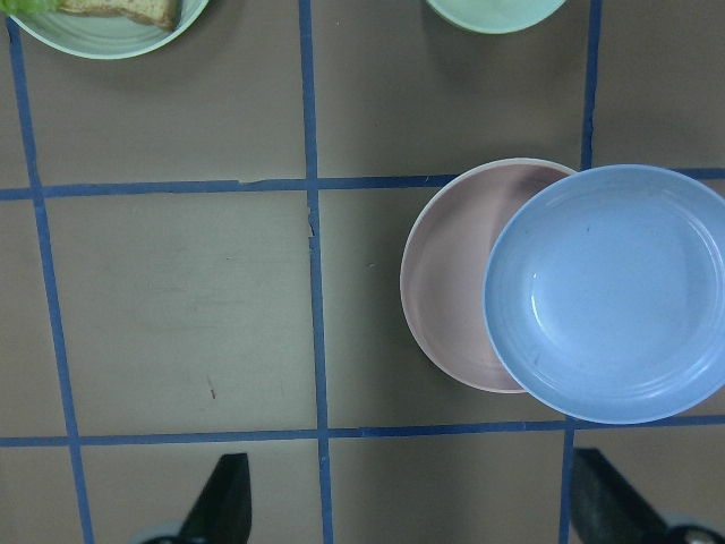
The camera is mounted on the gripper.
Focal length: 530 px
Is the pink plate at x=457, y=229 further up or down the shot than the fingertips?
up
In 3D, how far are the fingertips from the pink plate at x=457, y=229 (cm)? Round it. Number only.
33
